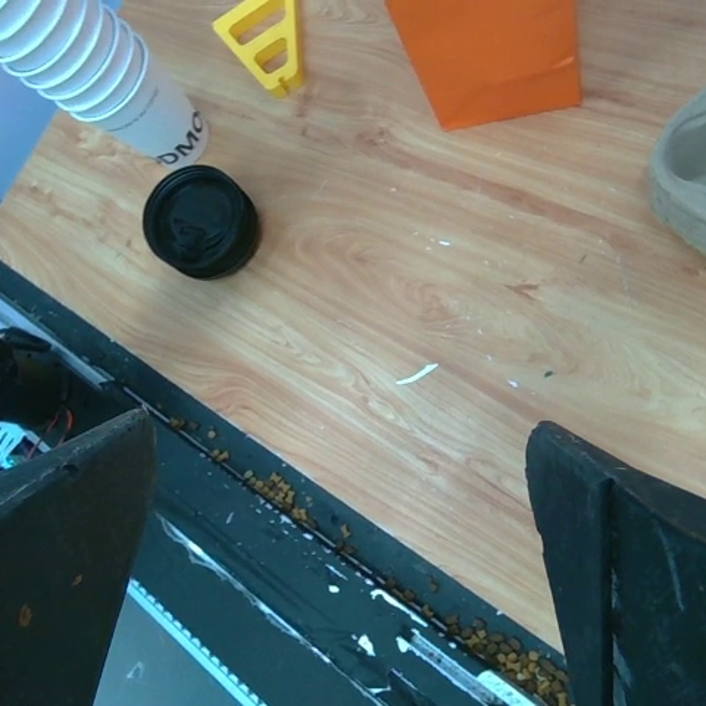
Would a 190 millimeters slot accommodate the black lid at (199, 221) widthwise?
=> Yes.
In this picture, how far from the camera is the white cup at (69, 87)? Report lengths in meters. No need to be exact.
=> 0.49 meters.
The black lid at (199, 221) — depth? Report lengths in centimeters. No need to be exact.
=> 55 centimeters.
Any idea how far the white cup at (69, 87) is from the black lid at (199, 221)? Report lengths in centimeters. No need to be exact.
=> 14 centimeters.
